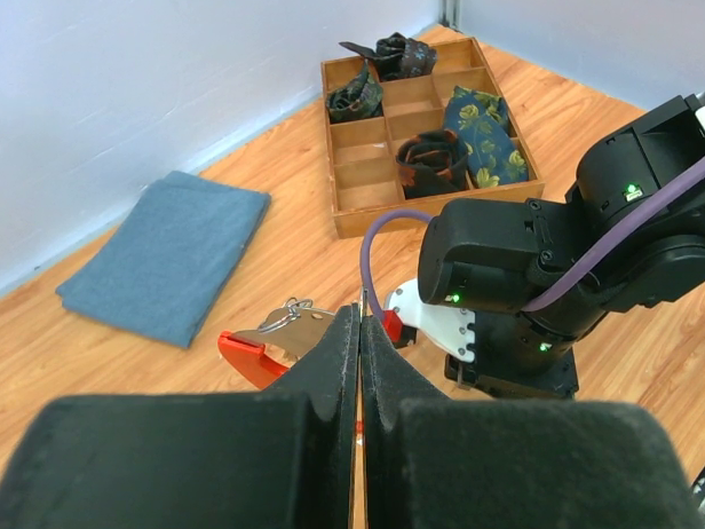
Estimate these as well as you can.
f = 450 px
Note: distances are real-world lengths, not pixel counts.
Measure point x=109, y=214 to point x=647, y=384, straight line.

724mm.

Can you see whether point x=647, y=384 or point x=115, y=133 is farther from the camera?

Point x=115, y=133.

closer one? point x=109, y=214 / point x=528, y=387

Point x=528, y=387.

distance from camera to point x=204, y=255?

579mm.

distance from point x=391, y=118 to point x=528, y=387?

444mm.

